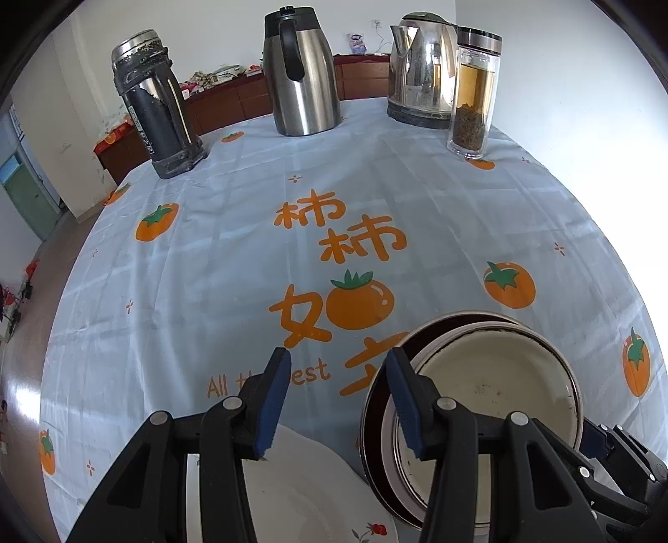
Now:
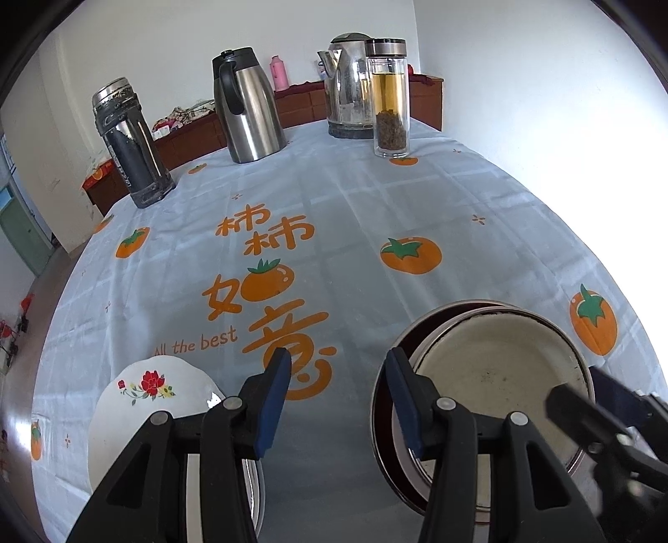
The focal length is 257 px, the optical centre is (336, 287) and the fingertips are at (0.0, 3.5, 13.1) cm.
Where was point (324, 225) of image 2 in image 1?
[417, 234]
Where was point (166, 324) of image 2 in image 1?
[220, 346]
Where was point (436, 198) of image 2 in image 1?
[521, 217]
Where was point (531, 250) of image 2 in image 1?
[599, 289]
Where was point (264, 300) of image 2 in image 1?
[362, 329]
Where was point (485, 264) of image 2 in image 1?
[568, 302]
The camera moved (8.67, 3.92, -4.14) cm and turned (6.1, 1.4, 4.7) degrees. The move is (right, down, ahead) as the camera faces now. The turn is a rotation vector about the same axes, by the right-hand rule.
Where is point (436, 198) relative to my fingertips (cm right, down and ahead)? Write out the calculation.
Match in image 1: (521, 217)
Lens distortion: too large to triangulate
Depth by eye ≈ 30.8 cm
Right of the camera ≈ 13.1 cm
Down from the camera ≈ -11.8 cm
From the fingertips = (right, down, depth) − fingertips = (13.1, -11.8, 30.8) − (0.0, 3.5, 13.1) = (13.1, -15.3, 17.7) cm
Would closing now pinch that exact spot? no
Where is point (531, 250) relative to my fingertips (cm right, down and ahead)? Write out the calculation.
Match in image 1: (599, 289)
Lens distortion: too large to triangulate
Depth by eye ≈ 23.3 cm
Right of the camera ≈ 22.6 cm
Down from the camera ≈ -4.3 cm
From the fingertips = (right, down, depth) − fingertips = (22.6, -4.3, 23.3) − (0.0, 3.5, 13.1) = (22.6, -7.8, 10.2) cm
Would closing now pinch that exact spot? no
